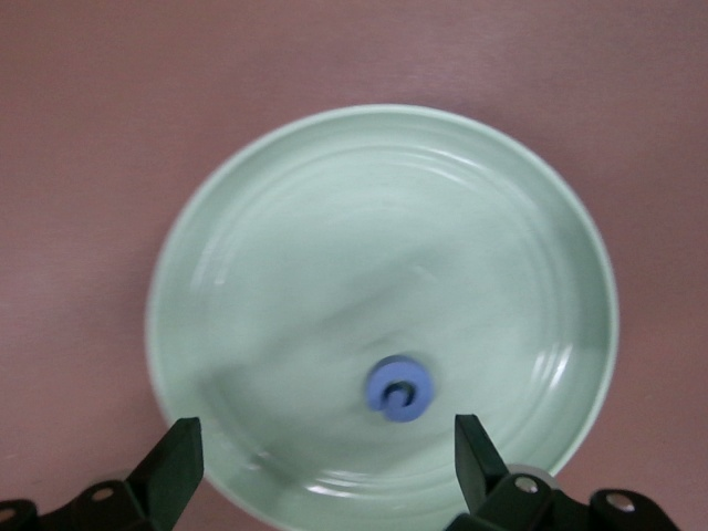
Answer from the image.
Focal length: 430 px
(1) Please tell me the depth of the point at (467, 170) as seen from the camera.
[A] 0.335 m [B] 0.100 m [C] 0.183 m
Solution: [C]
(2) Where along the depth axis is the point at (40, 202), counting from the camera?
[A] 0.194 m [B] 0.091 m
Solution: [A]
(3) Tell me: the point at (395, 334) or the point at (555, 183), which is nearer the camera?
[A] the point at (395, 334) [B] the point at (555, 183)
Solution: [B]
(4) How far is the point at (544, 406) from where the picture was taken?
[A] 0.099 m [B] 0.202 m
Solution: [B]
